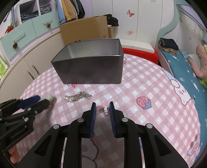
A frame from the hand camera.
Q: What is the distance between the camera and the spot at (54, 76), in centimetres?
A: 21.3cm.
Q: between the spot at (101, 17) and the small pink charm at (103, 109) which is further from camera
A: The spot at (101, 17).
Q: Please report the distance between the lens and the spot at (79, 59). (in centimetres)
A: 12.7cm.
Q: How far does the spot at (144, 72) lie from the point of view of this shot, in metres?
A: 0.187m.
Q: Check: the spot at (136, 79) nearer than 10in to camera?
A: Yes.
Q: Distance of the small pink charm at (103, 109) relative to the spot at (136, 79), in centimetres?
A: 10.1cm.
